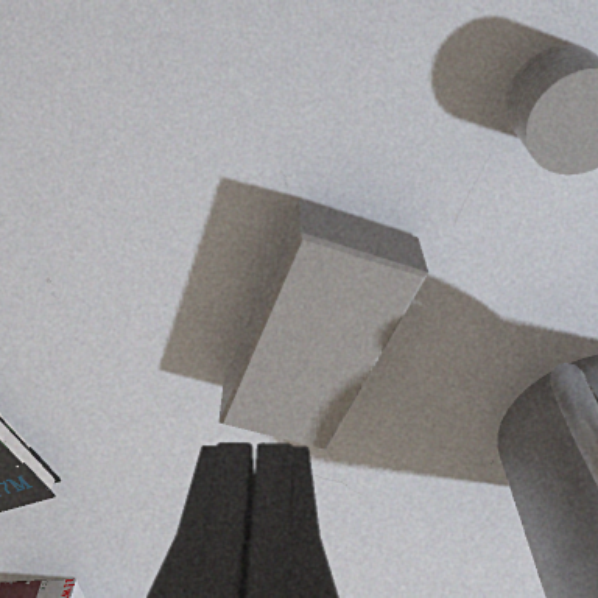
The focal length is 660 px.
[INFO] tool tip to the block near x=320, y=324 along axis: 6 cm.
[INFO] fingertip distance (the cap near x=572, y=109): 12 cm.
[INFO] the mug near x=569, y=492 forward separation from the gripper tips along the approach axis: 4 cm.
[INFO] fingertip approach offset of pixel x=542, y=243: 9 cm.
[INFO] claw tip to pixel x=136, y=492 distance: 16 cm.
